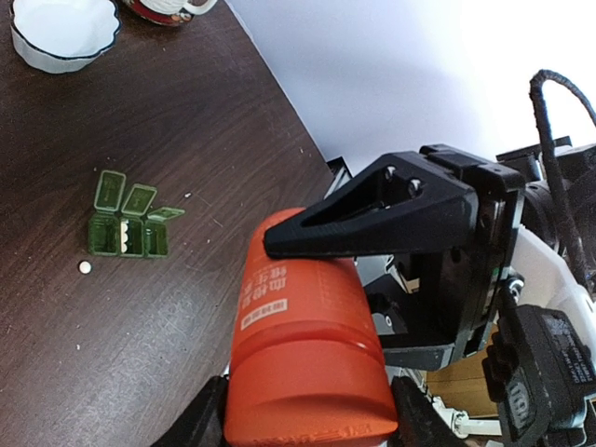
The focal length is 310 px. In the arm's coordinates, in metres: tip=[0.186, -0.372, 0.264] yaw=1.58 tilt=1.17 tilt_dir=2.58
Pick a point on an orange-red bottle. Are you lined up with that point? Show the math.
Orange-red bottle: at (309, 384)
Going straight down, the gripper lands at: (309, 395)
Gap right in the picture ≈ -0.019 m
Gap up in the picture ≈ 0.005 m
Picture right, in the arm's axes = (cos(yaw), sin(yaw)) = (cos(1.58), sin(1.58)) = (-0.009, 1.000)
Picture up, in the arm's axes = (-sin(yaw), cos(yaw)) = (-1.000, -0.009)
Move = gap right × picture right + gap up × picture up = -0.019 × (-0.009, 1.000) + 0.005 × (-1.000, -0.009) = (-0.005, -0.019) m
New position = tip + move = (0.186, -0.372) + (-0.005, -0.019) = (0.181, -0.391) m
Distance to move = √((-0.005)² + (-0.019)²) = 0.01965 m
Lined up (within 0.02 m)? 0.01965 < 0.02, so yes
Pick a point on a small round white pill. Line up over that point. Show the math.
Small round white pill: at (84, 265)
Going straight down, the gripper lands at: (309, 395)
Gap right in the picture ≈ -0.032 m
Gap up in the picture ≈ 0.087 m
Picture right, in the arm's axes = (cos(yaw), sin(yaw)) = (cos(1.58), sin(1.58)) = (-0.009, 1.000)
Picture up, in the arm's axes = (-sin(yaw), cos(yaw)) = (-1.000, -0.009)
Move = gap right × picture right + gap up × picture up = -0.032 × (-0.009, 1.000) + 0.087 × (-1.000, -0.009) = (-0.087, -0.033) m
New position = tip + move = (0.186, -0.372) + (-0.087, -0.033) = (0.099, -0.405) m
Distance to move = √((-0.087)² + (-0.033)²) = 0.093 m
Lined up already (within 0.02 m)? 0.093 ≥ 0.02, so no
